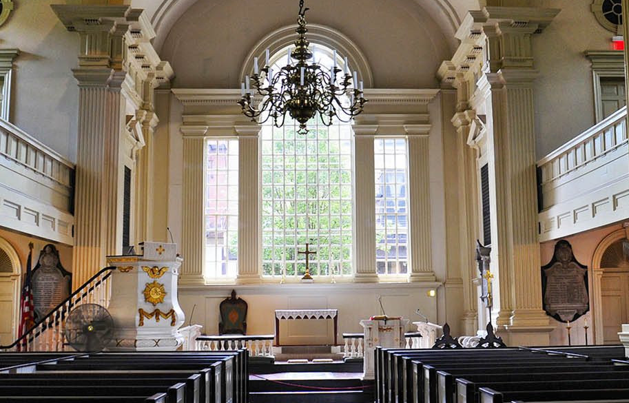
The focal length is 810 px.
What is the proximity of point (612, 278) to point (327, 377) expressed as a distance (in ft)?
17.9

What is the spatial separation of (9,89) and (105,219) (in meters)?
2.93

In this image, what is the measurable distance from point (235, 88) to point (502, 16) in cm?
632

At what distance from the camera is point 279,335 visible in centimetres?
1591

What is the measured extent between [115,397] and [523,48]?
35.4ft

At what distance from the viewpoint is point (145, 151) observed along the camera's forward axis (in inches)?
649

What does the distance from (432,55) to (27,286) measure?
985 cm

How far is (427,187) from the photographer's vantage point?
17.4 metres

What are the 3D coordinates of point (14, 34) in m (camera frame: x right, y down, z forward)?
(-5.16, -2.87, 13.90)

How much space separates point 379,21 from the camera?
17.7 meters

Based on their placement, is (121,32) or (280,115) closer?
(121,32)

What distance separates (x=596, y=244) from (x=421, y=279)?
4232mm

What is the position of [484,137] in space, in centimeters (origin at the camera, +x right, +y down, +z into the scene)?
(318, -120, 1509)

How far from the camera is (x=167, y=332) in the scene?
10.5 metres

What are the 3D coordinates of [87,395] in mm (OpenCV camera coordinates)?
(-1334, 1135, 4787)

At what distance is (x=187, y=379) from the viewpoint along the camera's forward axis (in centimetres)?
531

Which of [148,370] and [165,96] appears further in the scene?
[165,96]

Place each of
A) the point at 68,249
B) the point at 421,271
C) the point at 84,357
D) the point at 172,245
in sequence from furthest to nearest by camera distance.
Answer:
the point at 421,271 → the point at 68,249 → the point at 172,245 → the point at 84,357

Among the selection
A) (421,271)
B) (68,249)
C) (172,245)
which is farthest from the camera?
(421,271)

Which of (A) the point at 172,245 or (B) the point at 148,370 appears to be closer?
(B) the point at 148,370

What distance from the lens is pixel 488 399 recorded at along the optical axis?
425cm

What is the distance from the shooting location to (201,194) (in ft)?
56.6

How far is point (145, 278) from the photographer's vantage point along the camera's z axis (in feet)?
34.1
